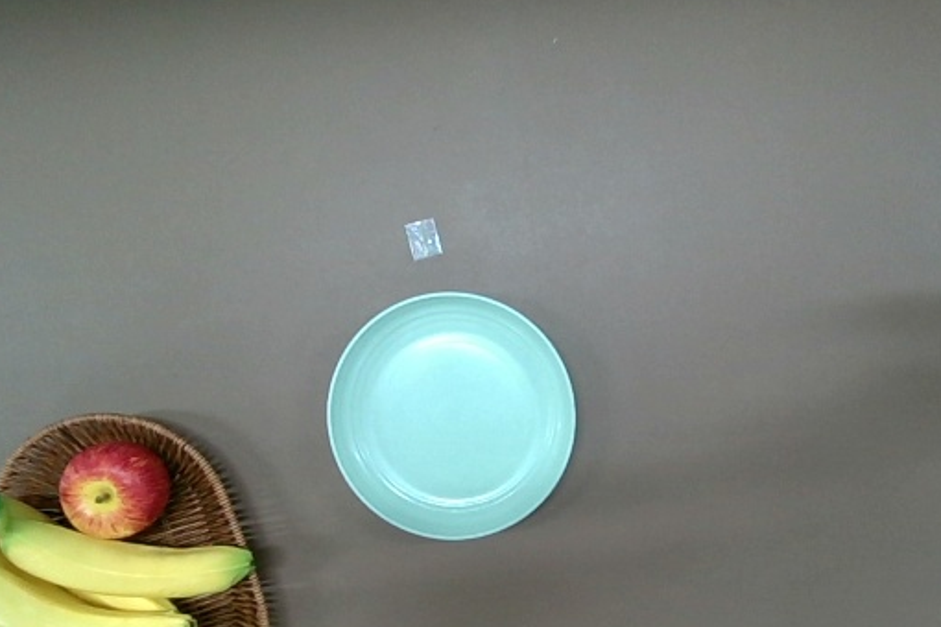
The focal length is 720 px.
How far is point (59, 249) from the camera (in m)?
0.58
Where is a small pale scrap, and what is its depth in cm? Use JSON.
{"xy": [423, 236], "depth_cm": 57.4}
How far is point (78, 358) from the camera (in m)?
0.59
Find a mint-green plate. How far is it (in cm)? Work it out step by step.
Pixel: (452, 415)
Edges: (329, 416), (574, 416)
Size in pixels = 574 − 329 = 245 px
Real size ≈ 19.5 cm
Depth = focal length × real size ÷ size in pixels = 720 × 19.5 ÷ 245 = 57.3 cm
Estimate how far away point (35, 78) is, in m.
0.56
